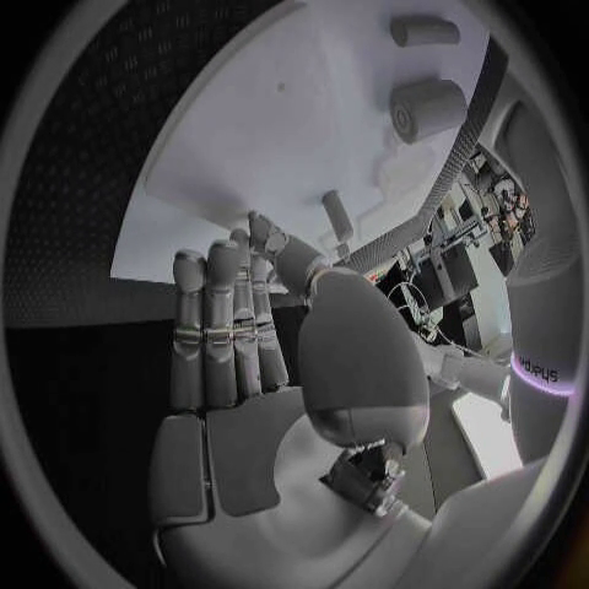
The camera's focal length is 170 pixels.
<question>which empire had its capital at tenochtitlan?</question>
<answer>the aztec empire had its capital at tenochtitlan.</answer>
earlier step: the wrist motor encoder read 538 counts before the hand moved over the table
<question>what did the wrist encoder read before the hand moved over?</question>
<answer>538 counts</answer>
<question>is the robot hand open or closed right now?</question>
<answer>open, fingers extended</answer>
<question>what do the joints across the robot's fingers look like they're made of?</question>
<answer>shiny metal</answer>
<question>The spot located at 334,215 or the spot at pixel 219,207, farther from camera?</question>
<answer>The spot located at 334,215.</answer>
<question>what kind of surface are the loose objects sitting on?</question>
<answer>a pale, flat tabletop</answer>
